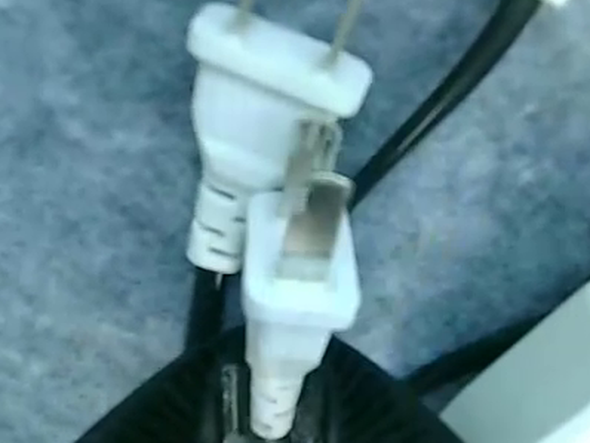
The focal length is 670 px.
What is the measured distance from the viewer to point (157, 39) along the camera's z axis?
0.314ft

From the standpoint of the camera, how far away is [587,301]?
9.3 cm

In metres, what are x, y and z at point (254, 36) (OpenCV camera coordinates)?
(-0.005, -0.023, 0.085)

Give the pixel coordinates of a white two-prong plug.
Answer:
(300, 292)

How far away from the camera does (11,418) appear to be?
0.128 meters

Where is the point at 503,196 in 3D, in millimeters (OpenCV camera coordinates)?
(33, -4, 104)

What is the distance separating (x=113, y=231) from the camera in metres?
0.110

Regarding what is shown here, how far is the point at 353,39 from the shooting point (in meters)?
0.094

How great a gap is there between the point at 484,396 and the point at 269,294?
0.150 feet

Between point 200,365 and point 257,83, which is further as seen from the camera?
point 200,365

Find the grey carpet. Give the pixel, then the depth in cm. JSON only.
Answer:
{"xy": [6, 197], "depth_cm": 10.8}

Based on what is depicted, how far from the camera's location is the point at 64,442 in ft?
0.429

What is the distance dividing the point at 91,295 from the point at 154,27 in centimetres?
4.7

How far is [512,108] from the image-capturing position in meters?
0.098

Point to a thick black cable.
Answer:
(452,94)

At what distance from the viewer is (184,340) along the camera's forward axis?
0.119 metres

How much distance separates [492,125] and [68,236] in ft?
0.227

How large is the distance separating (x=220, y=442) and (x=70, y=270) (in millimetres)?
38

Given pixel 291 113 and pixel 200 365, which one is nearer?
pixel 291 113
